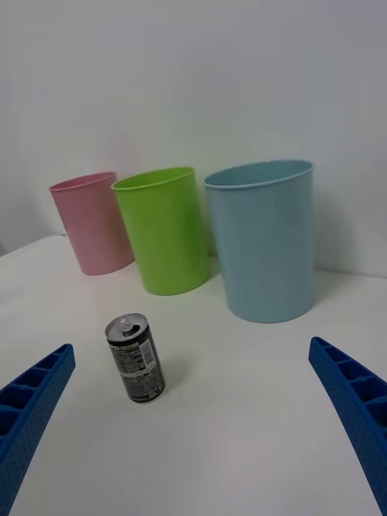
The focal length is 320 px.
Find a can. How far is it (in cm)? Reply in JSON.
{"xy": [132, 344], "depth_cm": 36.0}
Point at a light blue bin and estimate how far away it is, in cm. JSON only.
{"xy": [262, 228], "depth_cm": 42.6}
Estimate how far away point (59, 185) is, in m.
0.782
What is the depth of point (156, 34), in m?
0.598
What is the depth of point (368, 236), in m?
0.538
